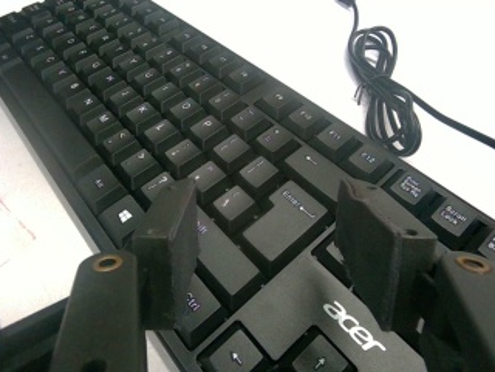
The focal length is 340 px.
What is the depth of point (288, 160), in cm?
15.2
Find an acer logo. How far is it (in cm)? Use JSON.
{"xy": [359, 334], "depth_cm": 11.4}
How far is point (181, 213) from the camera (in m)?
0.081
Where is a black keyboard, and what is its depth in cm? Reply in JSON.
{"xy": [143, 109], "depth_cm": 17.9}
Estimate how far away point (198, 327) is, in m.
0.115
